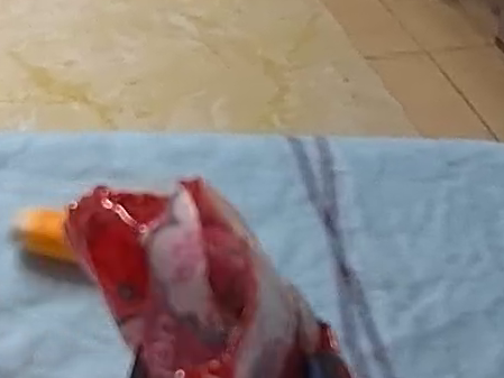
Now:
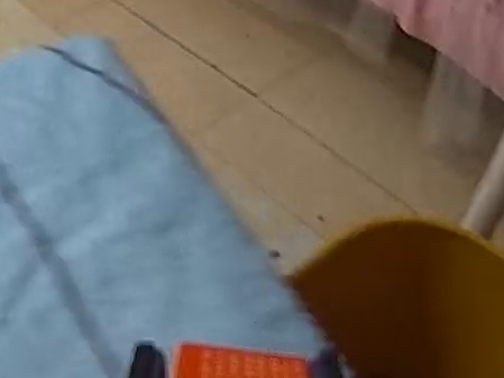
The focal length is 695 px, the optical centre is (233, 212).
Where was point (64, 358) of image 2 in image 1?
out of view
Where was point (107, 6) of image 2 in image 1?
[420, 58]
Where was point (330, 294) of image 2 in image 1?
out of view
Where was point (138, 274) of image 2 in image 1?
out of view
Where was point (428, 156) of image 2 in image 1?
out of view
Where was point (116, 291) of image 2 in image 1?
out of view
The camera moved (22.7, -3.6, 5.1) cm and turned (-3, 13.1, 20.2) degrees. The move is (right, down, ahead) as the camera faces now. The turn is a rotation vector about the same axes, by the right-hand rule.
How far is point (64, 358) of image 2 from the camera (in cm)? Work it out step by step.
Match in image 1: out of view, so can't triangulate
Depth by eye ≈ 23.1 cm
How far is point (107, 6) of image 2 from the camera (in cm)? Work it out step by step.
Match in image 1: (420, 58)
Lens distortion: too large to triangulate
Depth by eye ≈ 165.1 cm
